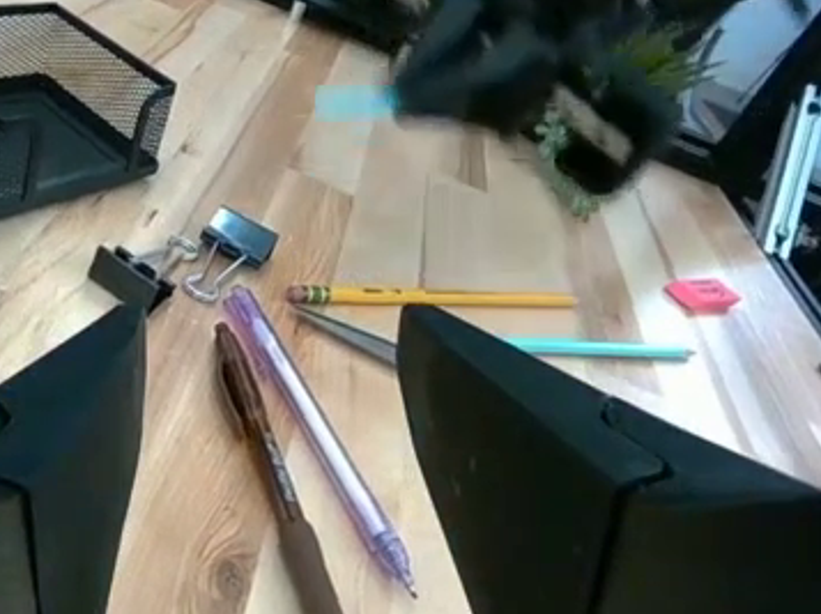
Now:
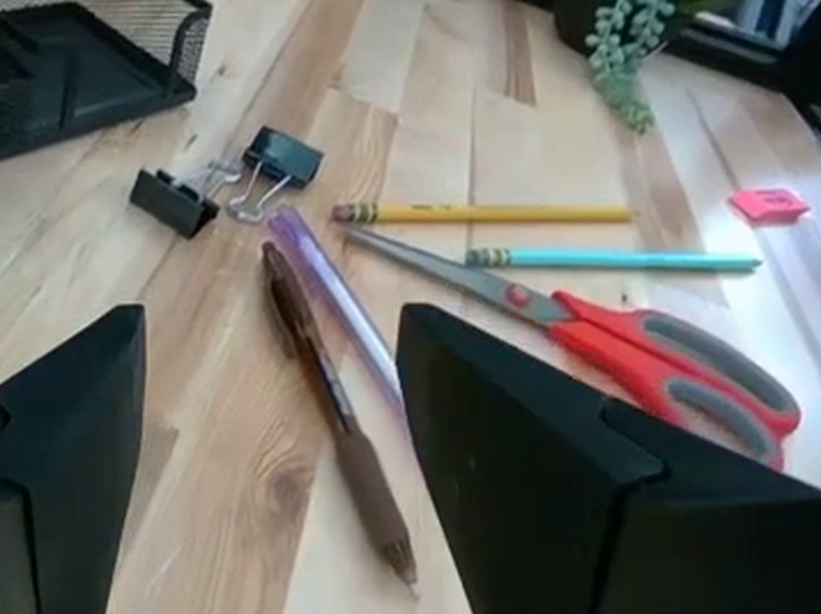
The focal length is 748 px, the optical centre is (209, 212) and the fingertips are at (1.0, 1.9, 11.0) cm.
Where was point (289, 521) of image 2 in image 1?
[230, 609]
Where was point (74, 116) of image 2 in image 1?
[36, 188]
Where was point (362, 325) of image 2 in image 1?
[309, 409]
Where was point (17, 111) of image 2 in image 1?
out of view
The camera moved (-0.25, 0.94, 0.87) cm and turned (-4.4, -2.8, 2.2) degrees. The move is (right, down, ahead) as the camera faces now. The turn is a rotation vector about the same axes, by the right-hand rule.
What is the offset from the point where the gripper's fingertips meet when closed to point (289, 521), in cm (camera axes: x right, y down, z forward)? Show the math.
Same point in image 1: (230, 609)
Lens distortion: small, but the point shifts too little to triangulate reliably
Estimated depth ~ 21.9 cm
Right of the camera = (x - centre x) * depth / focal length = (289 - 209) * 21.9 / 748 = 2.3 cm
Down from the camera = (y - centre y) * depth / focal length = (521 - 212) * 21.9 / 748 = 9.0 cm
Offset = (right, down, depth) - fingertips = (2.3, 9.0, 21.9) - (1.0, 1.9, 11.0) = (1.3, 7.1, 10.9) cm
Is that point where the fingertips would close? no
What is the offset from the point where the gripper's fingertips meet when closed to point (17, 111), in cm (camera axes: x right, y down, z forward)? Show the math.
Same point in image 1: out of view, so can't triangulate
Estimated depth ~ 31.6 cm
Right of the camera = (x - centre x) * depth / focal length = (17 - 209) * 31.6 / 748 = -8.1 cm
Down from the camera = (y - centre y) * depth / focal length = (111 - 212) * 31.6 / 748 = -4.3 cm
Offset = (right, down, depth) - fingertips = (-8.1, -4.3, 31.6) - (1.0, 1.9, 11.0) = (-9.1, -6.2, 20.6) cm
Is that point where the fingertips would close? no
